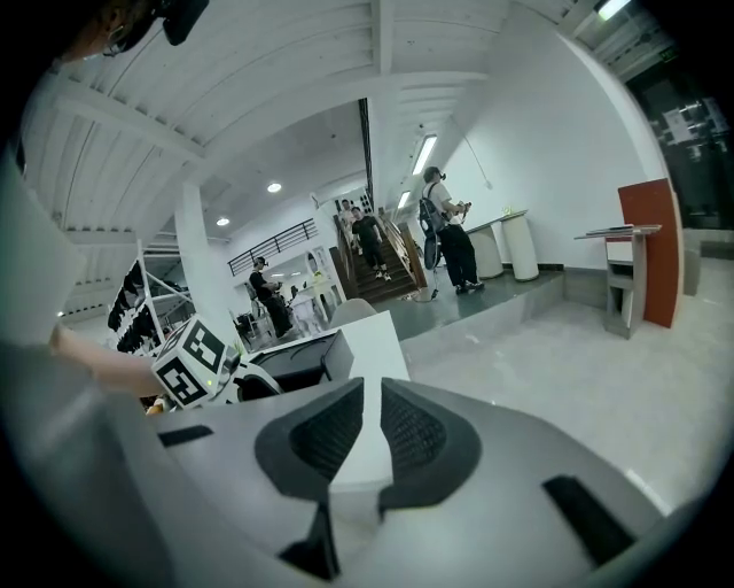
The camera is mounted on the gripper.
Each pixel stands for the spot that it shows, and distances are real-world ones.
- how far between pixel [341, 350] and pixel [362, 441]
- 19.3 cm.
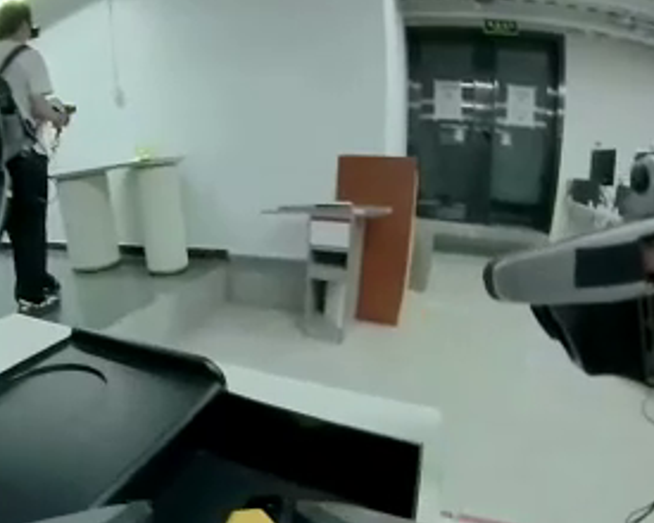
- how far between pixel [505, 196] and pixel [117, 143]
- 443.1 cm.
